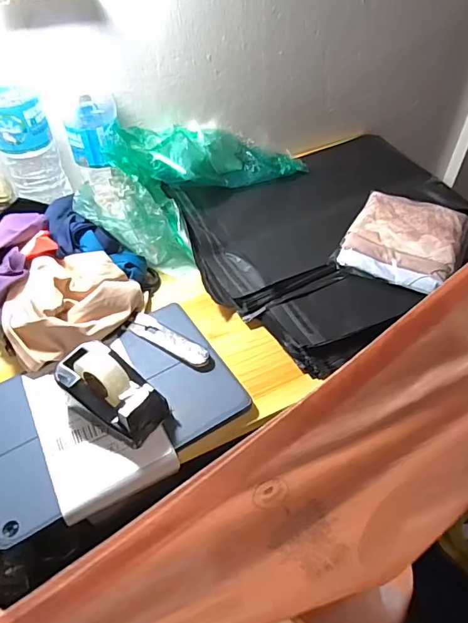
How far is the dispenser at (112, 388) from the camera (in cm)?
41.1
